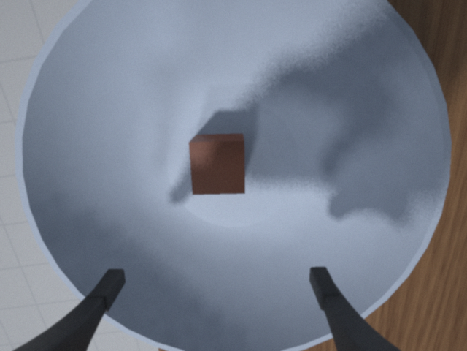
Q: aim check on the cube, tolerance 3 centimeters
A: No
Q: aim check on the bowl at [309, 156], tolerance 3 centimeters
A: No
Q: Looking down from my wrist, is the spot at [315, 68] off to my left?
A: No
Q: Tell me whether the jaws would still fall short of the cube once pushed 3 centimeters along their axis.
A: No
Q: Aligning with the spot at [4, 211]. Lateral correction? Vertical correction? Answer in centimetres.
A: left by 13.6 and up by 1.0
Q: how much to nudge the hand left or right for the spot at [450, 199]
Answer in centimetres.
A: right by 14.0
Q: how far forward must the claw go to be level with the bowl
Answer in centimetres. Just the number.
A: 4.4
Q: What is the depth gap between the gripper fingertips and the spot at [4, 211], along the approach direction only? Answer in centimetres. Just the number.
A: 5.0
